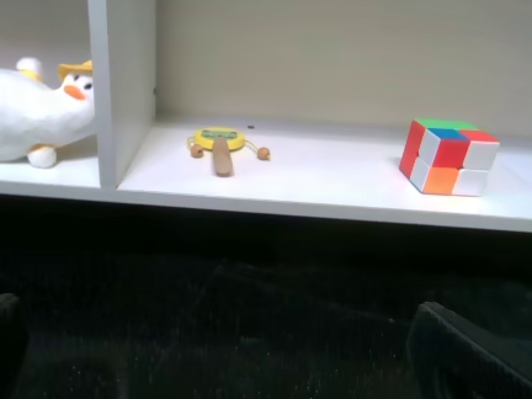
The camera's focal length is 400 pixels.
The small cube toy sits 11.3 inches from the gripper's fingertips.
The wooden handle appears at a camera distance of 14.4 inches.
